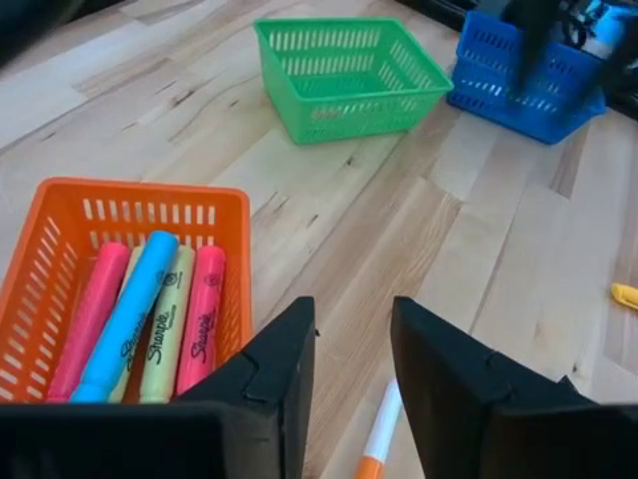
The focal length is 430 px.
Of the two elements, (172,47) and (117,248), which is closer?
(117,248)

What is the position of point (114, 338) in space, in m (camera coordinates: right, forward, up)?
(-0.102, 0.213, -0.049)

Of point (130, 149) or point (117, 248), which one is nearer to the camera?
point (117, 248)

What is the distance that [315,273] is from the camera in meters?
0.302

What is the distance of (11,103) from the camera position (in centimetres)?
33.4

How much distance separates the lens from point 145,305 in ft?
0.752

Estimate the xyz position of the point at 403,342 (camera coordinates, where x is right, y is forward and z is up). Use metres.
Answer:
(0.018, 0.095, -0.023)

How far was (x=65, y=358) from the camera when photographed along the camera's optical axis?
0.715ft

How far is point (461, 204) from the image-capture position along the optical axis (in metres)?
0.374

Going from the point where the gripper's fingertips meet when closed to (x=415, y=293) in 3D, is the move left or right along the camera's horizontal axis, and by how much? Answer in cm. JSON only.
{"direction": "right", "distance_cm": 6.0}

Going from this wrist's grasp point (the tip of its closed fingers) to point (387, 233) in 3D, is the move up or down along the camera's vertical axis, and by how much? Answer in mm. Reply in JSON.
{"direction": "up", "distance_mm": 25}

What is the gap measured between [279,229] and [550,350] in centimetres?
21.3

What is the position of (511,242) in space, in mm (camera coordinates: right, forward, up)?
(160, 360, -3)

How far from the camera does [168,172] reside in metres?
0.327

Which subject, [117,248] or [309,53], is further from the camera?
[309,53]

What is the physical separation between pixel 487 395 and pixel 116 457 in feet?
0.158

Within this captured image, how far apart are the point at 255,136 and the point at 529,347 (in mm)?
270

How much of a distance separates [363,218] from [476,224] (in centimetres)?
10.0

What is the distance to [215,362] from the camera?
244 millimetres

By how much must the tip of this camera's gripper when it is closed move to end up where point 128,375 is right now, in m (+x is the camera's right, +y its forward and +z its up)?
(-0.109, 0.113, -0.051)

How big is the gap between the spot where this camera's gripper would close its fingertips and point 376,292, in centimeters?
19.7

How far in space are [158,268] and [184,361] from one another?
0.054m

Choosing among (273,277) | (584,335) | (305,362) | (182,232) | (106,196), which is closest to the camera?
(305,362)

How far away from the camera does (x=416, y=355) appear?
0.087 metres

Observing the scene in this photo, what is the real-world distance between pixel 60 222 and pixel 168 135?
0.135 metres

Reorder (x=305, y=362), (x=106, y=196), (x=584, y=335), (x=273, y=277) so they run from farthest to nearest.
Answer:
(x=584, y=335), (x=273, y=277), (x=106, y=196), (x=305, y=362)

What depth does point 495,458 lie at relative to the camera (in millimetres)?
58
